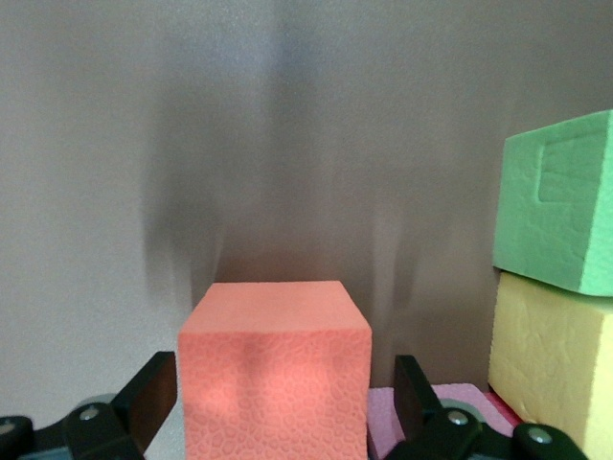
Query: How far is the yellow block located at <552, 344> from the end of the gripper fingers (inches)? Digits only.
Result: 4.2
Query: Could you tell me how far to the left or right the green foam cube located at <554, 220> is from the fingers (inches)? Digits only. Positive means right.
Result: +3.9
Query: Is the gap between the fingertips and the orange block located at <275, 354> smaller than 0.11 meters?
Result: Yes
